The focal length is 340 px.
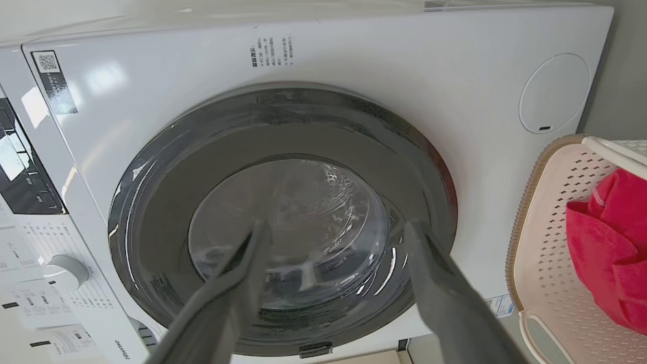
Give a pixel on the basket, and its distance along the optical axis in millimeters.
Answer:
(547, 255), 499 millimeters

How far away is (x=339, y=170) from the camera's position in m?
0.464

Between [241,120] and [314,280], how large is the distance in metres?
0.340

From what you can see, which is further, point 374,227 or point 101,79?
point 374,227

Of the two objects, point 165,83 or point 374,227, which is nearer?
point 165,83

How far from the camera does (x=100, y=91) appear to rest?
0.377m

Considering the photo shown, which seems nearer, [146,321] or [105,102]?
[105,102]

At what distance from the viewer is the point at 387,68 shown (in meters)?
0.398

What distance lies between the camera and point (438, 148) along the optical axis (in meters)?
0.460

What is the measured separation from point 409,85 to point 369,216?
212 millimetres

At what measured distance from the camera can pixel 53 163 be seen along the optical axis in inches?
16.38

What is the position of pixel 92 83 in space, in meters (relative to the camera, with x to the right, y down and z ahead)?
(-0.255, -0.109, 0.371)

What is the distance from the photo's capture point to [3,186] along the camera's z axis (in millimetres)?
429

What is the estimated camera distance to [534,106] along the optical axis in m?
0.446

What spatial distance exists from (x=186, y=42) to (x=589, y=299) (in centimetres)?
63.4

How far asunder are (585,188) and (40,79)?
2.220 feet

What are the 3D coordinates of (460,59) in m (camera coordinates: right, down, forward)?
(0.168, -0.149, 0.401)

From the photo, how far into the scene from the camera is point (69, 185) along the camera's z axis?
1.419 ft
